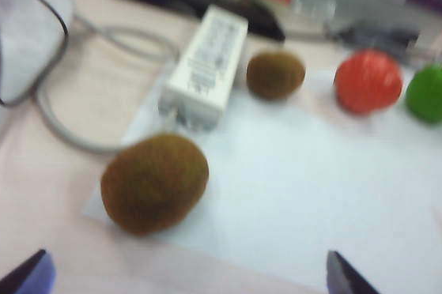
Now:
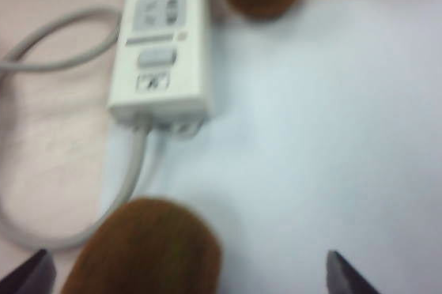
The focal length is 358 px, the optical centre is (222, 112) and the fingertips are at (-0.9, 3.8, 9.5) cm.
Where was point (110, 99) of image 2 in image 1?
[169, 83]
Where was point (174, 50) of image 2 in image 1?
[215, 81]
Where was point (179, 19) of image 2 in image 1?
[222, 68]
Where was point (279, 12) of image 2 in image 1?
[273, 99]
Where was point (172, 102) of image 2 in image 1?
[205, 105]
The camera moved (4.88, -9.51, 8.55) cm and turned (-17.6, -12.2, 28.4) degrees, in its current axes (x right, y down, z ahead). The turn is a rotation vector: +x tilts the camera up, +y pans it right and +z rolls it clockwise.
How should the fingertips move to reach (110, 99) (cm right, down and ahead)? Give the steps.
In image 1: (169, 83)
Lens distortion: small
Corrected for the turn = (169, 83) rotated by (17.6, 12.2, -28.4) degrees = (206, -17)
Disparity in y = -17 − 99 = -116 px
Pixels from centre = -17 − 112 = -129 px
Depth = (focal length × move down − pixels from centre × move ahead) / disparity = (358 × (-9.51) − (-129) × 8.55) / (-116) = (-3404.58 − (-1102.95)) / (-116) = -2301.63 / (-116) = 19.8 cm
Right of the camera = (x − centre x) × depth / focal length = (110 − 222) × 19.8 / 358 = -6.2 cm
Down from the camera = (y − centre y) × depth / focal length = (99 − 112) × 19.8 / 358 = -0.7 cm
Offset = (right, down, depth) − fingertips = (-6.2, -0.7, 19.8) − (-0.9, 3.8, 9.5) = (-5.3, -4.5, 10.3) cm
Between the fingers? no
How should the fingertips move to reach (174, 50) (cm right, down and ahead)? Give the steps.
In image 1: (215, 81)
Lens distortion: small
Corrected for the turn = (215, 81) rotated by (17.6, 12.2, -28.4) degrees = (248, -45)
Disparity in y = -45 − 50 = -95 px
Pixels from centre = -45 − 112 = -157 px
Depth = (focal length × move down − pixels from centre × move ahead) / disparity = (358 × (-9.51) − (-157) × 8.55) / (-95) = (-3404.58 − (-1342.35)) / (-95) = -2062.23 / (-95) = 21.7 cm
Right of the camera = (x − centre x) × depth / focal length = (174 − 222) × 21.7 / 358 = -2.9 cm
Down from the camera = (y − centre y) × depth / focal length = (50 − 112) × 21.7 / 358 = -3.8 cm
Offset = (right, down, depth) − fingertips = (-2.9, -3.8, 21.7) − (-0.9, 3.8, 9.5) = (-2.0, -7.6, 12.2) cm
Between the fingers? no
